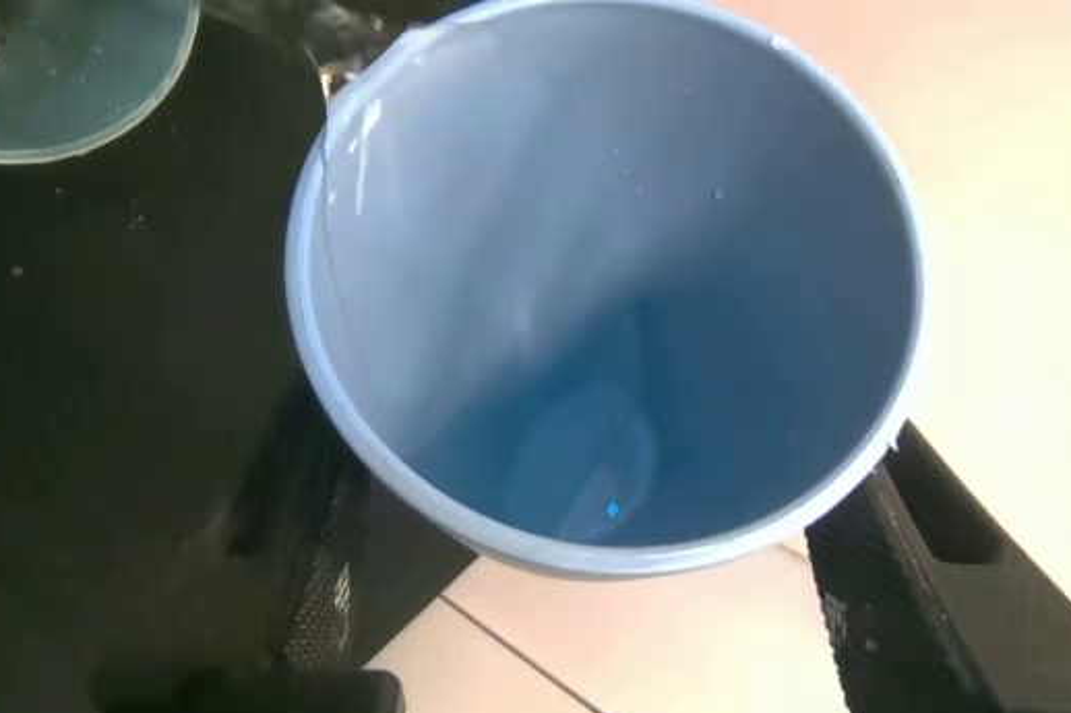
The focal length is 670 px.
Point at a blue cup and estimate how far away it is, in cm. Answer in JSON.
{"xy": [610, 290], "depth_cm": 13.3}
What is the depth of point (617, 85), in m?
0.104
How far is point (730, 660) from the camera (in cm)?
45.6
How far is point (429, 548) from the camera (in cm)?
46.9
